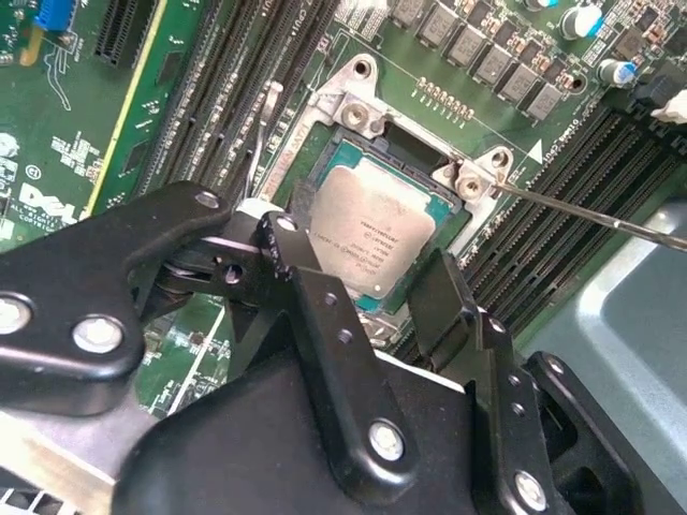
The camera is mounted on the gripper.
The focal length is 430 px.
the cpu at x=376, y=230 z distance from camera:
153 millimetres
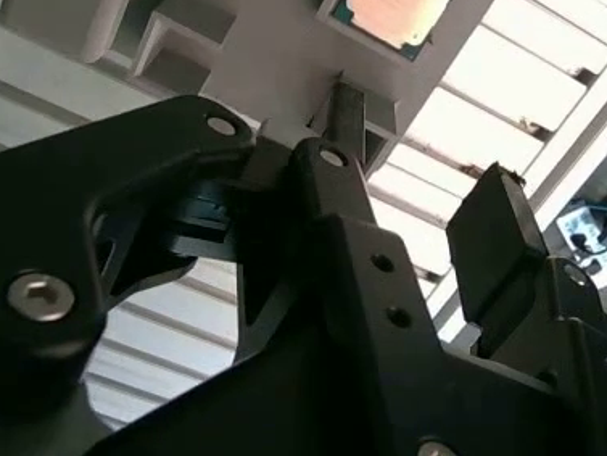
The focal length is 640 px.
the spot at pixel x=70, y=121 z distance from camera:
370 millimetres
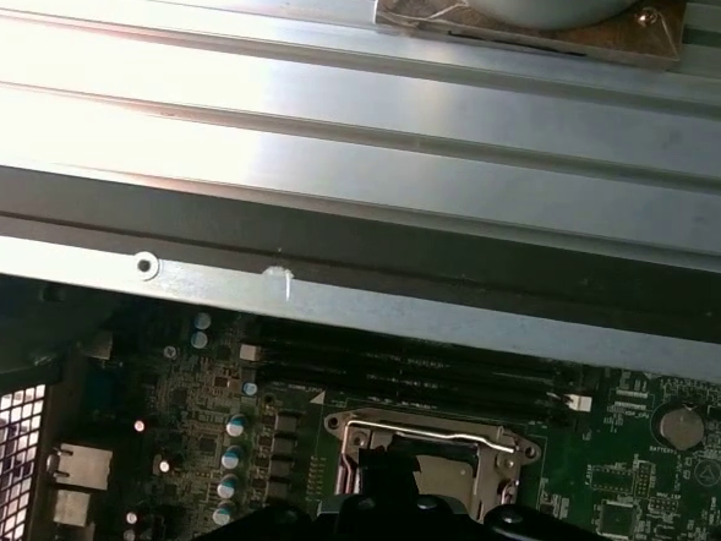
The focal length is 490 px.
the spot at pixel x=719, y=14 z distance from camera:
266 millimetres
